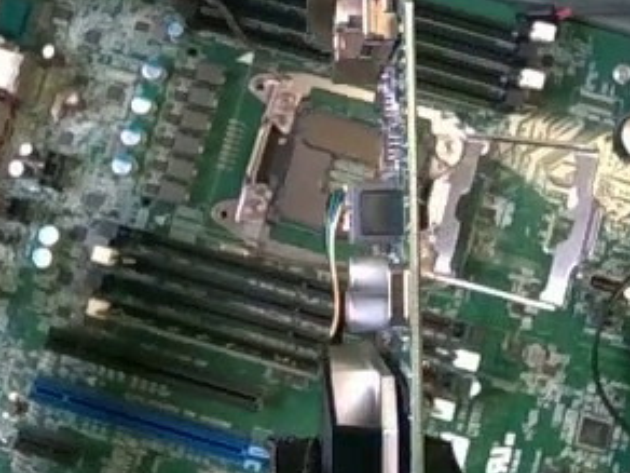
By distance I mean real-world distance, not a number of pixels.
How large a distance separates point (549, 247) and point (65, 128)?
0.21 m

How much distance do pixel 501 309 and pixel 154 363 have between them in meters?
0.14

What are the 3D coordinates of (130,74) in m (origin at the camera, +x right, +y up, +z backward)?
(-0.079, 0.069, -0.355)

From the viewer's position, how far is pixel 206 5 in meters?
0.35

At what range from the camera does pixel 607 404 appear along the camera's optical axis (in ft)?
1.10

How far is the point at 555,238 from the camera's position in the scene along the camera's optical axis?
0.35 meters

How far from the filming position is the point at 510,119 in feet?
1.16

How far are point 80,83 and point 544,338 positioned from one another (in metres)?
0.22

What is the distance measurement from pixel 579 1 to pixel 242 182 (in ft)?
0.51

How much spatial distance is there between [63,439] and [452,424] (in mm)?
156

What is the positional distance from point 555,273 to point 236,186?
13.2cm

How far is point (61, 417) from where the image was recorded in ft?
1.15

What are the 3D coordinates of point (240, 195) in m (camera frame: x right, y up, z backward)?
(-0.031, 0.018, -0.353)

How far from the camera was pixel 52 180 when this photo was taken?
346 millimetres

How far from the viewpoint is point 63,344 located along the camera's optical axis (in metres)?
0.34

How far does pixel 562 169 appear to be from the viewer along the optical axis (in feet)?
1.16

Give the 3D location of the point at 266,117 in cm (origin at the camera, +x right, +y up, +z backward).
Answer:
(-2.0, 5.0, -35.0)

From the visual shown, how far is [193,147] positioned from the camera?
34.9 centimetres
